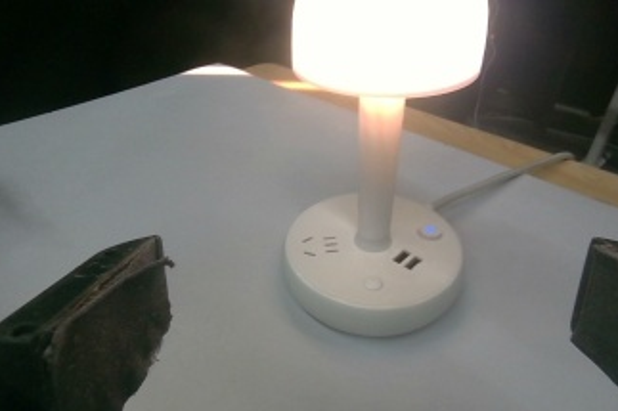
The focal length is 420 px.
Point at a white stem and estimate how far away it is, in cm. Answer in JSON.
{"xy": [381, 109], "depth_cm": 20.5}
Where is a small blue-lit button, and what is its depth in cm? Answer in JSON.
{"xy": [429, 232], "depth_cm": 27.8}
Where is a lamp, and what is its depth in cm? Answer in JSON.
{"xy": [385, 52], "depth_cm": 17.0}
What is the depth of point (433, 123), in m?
0.523
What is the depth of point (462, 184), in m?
0.382
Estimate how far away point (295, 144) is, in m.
0.443
